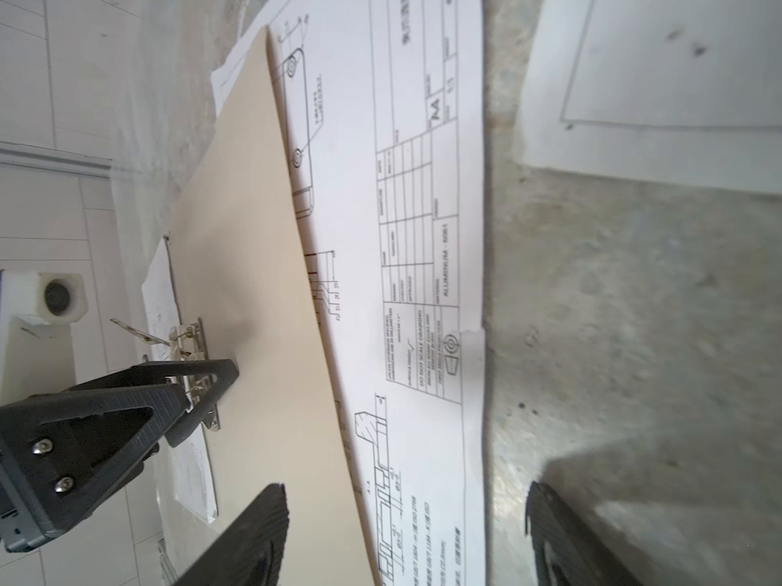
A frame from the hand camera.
fingertip plane to the white line-drawn sheet at pixel x=378, y=66 = 87 mm
lateral gap to the white line-drawn sheet at pixel x=378, y=66 = Left: 9 mm
